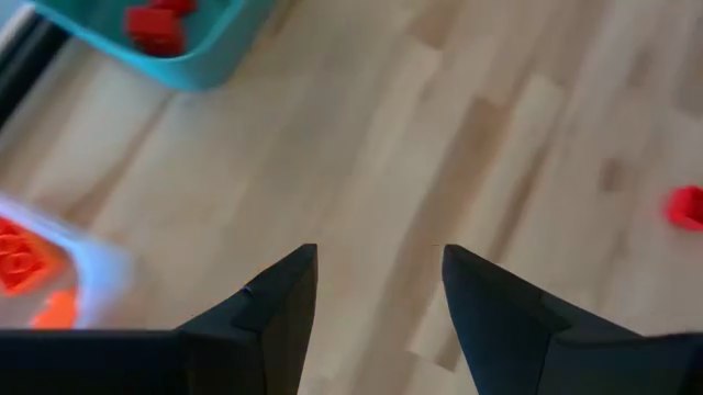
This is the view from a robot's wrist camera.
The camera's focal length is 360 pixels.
Q: How far should the hand move laterally to line up with the small red block at x=684, y=206?
A: I'd say 0.282 meters right.
Q: I need the approach-axis distance from the fingertips to the small red block at x=684, y=206.
A: The small red block at x=684, y=206: 0.196 meters.
